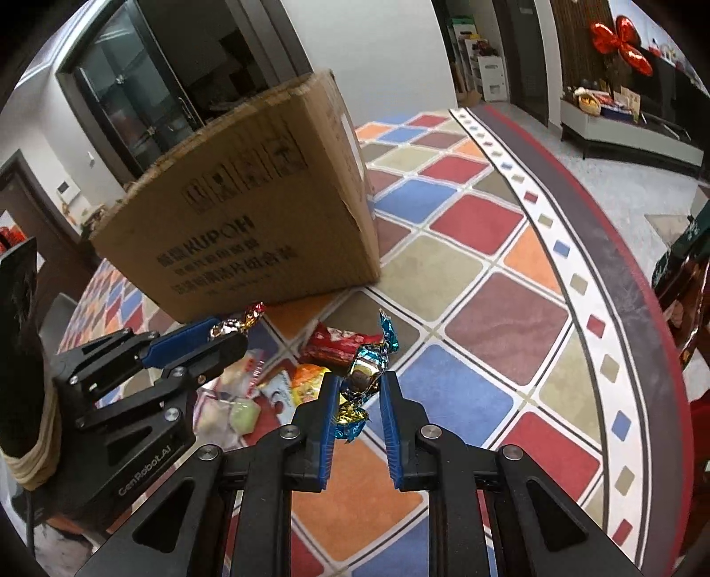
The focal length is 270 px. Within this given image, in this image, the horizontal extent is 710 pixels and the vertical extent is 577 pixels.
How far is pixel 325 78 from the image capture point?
0.461 ft

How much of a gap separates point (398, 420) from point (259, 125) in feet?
0.463

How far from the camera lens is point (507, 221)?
210mm

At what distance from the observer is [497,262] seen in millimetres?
190

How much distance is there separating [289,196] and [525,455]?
0.527ft

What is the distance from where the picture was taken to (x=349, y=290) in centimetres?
21.7

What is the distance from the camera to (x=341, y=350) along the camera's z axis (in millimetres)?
169

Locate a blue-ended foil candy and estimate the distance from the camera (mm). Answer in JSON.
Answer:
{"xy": [364, 377], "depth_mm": 116}

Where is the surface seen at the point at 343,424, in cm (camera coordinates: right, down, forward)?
(-0.7, 5.2, 11.2)

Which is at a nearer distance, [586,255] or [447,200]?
[586,255]

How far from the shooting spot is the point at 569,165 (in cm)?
127.8

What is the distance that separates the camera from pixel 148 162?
1.268 meters

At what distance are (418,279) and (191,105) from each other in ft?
5.501

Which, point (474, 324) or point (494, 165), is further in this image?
point (494, 165)

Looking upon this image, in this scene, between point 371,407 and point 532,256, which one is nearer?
point 371,407

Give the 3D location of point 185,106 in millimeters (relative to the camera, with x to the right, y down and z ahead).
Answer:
(-967, -1112, 983)

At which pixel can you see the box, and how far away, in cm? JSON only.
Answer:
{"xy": [249, 213], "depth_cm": 15.1}

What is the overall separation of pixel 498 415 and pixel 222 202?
0.668 ft

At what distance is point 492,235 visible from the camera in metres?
0.206
